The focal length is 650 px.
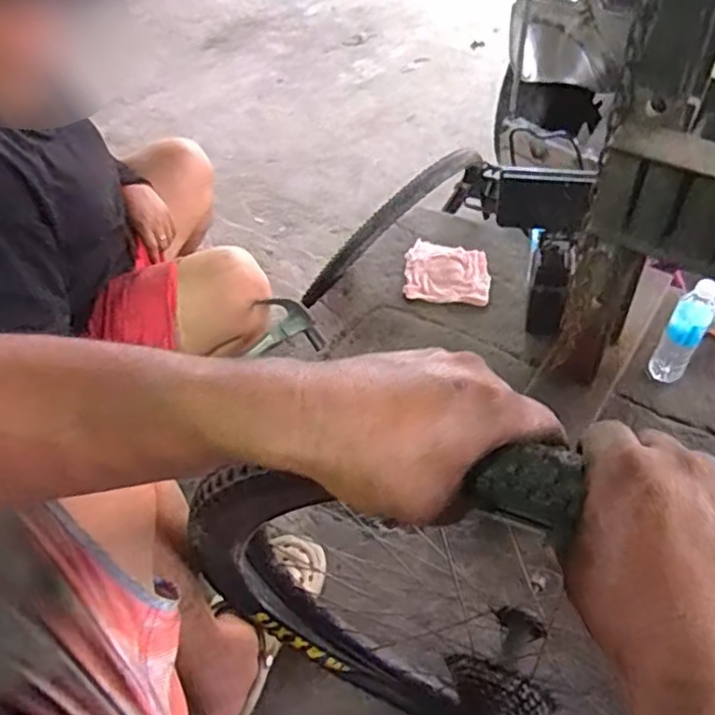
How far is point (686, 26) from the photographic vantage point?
2.189 ft

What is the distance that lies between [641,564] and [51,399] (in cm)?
27.5

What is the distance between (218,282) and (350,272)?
387mm

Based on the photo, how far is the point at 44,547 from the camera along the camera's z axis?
0.49 m

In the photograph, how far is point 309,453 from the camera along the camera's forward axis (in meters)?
0.30

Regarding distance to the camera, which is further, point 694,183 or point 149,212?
point 149,212

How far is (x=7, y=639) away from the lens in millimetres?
479

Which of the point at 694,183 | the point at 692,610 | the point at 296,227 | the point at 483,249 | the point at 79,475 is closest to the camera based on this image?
the point at 692,610

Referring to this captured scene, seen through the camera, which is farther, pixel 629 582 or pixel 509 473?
pixel 509 473

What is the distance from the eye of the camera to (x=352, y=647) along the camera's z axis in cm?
78.6

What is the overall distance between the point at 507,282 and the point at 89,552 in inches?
40.43

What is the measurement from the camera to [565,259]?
1.14 metres

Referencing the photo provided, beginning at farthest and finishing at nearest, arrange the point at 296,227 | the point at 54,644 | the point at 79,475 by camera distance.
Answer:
the point at 296,227 > the point at 54,644 > the point at 79,475

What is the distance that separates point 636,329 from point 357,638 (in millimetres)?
775

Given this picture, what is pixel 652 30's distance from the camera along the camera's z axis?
68.8 centimetres

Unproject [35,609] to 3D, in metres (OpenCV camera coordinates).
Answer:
(-0.231, 0.183, 0.488)

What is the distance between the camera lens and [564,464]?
331mm

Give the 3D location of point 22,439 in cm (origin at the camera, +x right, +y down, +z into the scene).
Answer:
(-15.5, 3.9, 32.1)

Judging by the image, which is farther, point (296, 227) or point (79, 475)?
point (296, 227)

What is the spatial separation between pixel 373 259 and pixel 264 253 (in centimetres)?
112.2

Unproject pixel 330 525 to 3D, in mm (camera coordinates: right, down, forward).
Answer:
(-41, 269, 1037)

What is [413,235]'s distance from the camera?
1.47 metres

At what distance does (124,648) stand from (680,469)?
43.4cm
